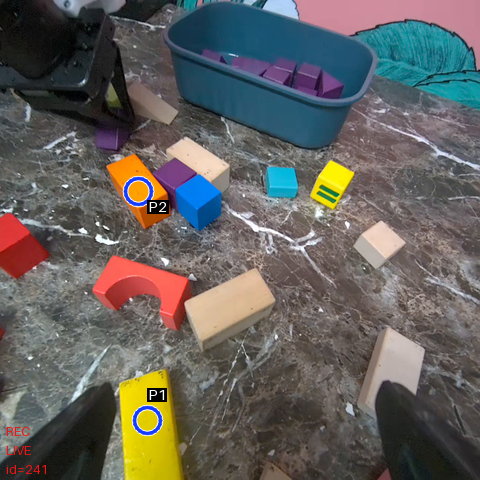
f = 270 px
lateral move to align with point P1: left by 57 mm
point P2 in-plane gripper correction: left by 92 mm and up by 23 mm
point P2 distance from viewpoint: 236 mm
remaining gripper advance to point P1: 39 mm
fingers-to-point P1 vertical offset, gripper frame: down by 72 mm
